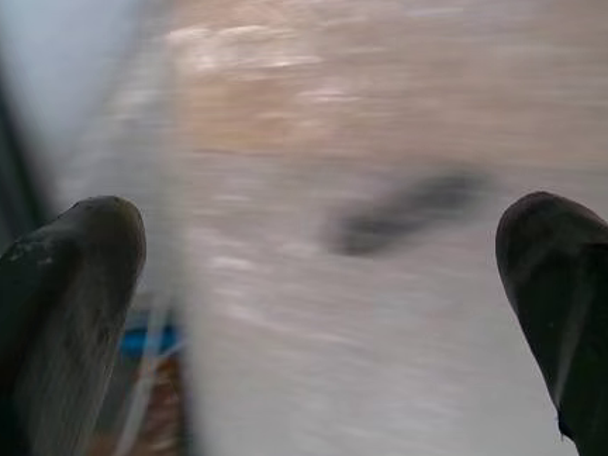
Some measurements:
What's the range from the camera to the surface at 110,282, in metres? Approx. 0.083 m
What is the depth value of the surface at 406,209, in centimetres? Approx. 19.4 cm
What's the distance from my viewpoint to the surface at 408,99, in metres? Approx. 0.173 m
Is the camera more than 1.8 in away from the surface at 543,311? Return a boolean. True
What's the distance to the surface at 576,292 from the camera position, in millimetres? Approx. 79 mm
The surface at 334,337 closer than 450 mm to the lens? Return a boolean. True
